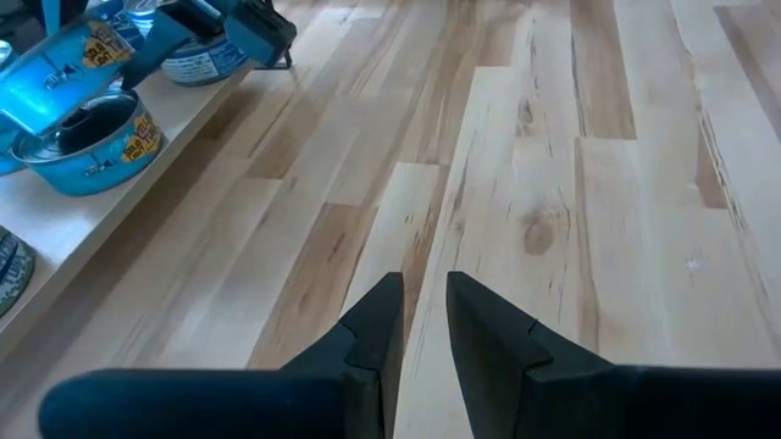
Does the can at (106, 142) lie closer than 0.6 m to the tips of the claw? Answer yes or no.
yes
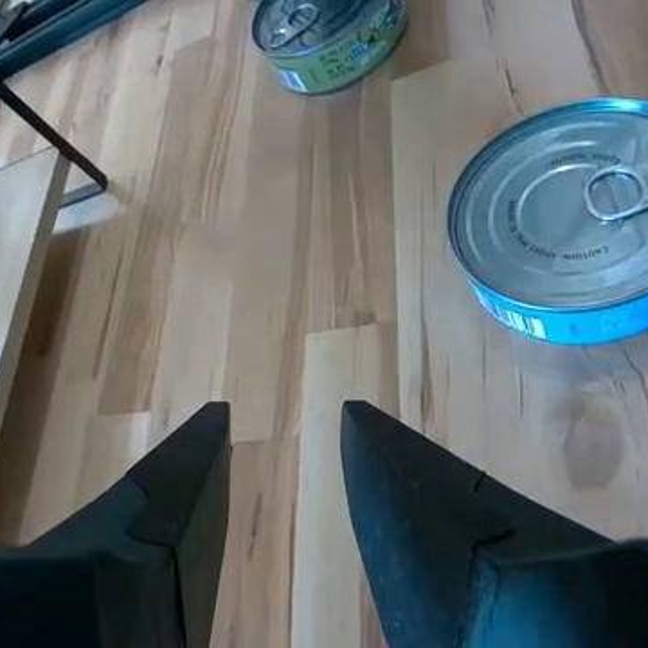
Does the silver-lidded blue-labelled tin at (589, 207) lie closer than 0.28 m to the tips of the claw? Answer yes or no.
yes
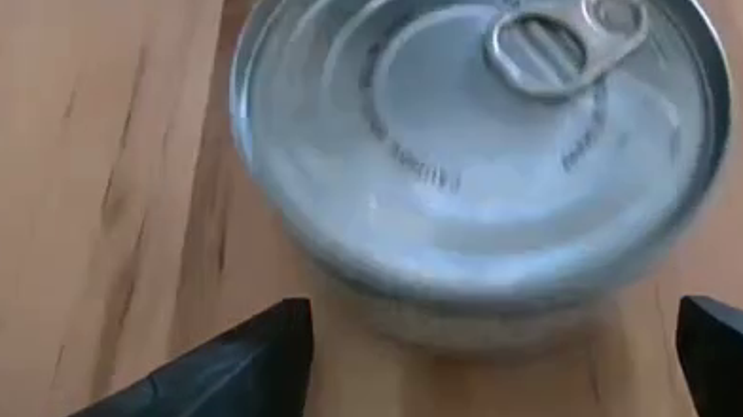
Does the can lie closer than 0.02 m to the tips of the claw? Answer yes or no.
no
